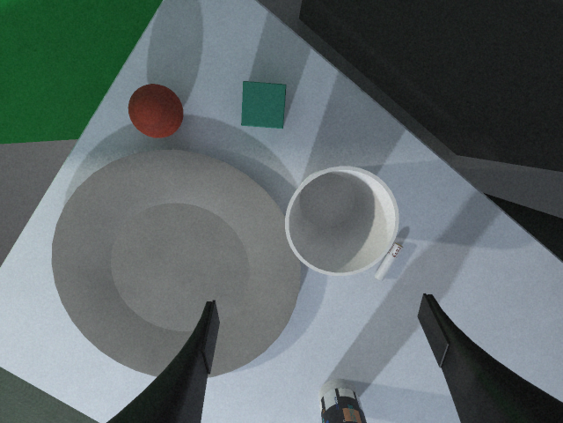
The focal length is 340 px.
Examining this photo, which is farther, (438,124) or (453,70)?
(438,124)

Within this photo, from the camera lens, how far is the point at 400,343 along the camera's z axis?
0.398m

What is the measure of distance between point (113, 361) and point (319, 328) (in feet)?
0.822

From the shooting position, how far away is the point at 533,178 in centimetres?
127.8

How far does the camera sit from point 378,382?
0.411 metres

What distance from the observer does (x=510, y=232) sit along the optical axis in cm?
36.5

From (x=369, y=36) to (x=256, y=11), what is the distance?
67.1cm

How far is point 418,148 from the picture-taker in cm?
34.2

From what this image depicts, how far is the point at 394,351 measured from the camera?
0.400 metres

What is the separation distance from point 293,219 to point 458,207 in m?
0.189

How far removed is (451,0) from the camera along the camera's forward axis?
0.535 metres

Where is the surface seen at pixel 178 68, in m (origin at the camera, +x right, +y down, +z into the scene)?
(-0.099, -0.137, 0.322)

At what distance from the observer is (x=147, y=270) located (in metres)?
0.369

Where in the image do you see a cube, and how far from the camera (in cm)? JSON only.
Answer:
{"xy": [263, 104], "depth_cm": 29.5}

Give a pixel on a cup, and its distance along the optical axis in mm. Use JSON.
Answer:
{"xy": [341, 220], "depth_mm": 356}

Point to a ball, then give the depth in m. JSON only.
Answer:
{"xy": [156, 110], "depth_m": 0.287}

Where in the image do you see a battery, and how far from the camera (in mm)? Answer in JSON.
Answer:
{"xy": [388, 262], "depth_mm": 362}

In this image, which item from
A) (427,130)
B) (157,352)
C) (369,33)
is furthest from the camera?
(427,130)

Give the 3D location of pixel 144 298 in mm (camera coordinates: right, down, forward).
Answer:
(-154, 97, 377)

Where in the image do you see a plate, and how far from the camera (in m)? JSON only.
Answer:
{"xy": [174, 260], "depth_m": 0.366}

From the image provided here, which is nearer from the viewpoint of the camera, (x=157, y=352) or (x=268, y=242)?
(x=268, y=242)

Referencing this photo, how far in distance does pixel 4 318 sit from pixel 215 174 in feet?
0.999
